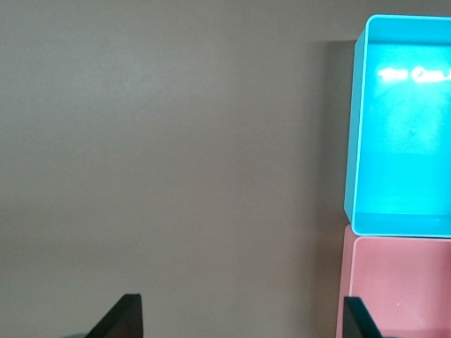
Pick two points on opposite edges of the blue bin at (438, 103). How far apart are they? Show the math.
Actual span ≈ 32.5 cm
Edges: (432, 236), (446, 18)
Apparent span = √((446 - 432)² + (236 - 18)²) = 218 px
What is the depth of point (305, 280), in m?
0.641
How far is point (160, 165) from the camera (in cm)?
60.8
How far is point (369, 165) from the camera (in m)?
0.610
